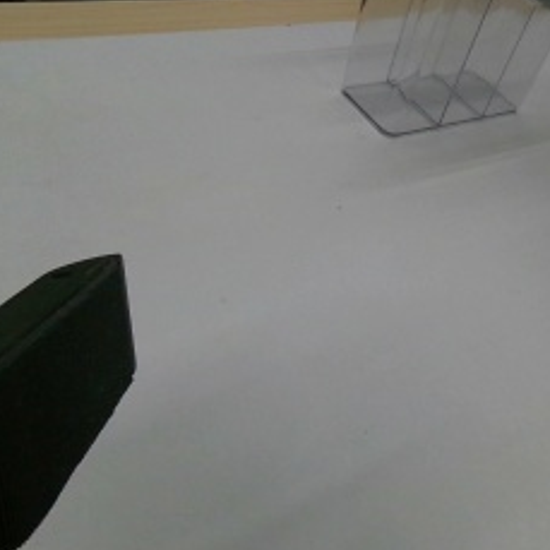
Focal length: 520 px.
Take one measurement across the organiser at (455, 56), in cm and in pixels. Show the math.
True span ≈ 13.8 cm
Edge pixels: (347, 60), (543, 60)
Span in pixels = 543 − 347 = 196 px
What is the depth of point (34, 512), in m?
0.068
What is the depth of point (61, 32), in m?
0.363
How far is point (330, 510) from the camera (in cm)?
17.7
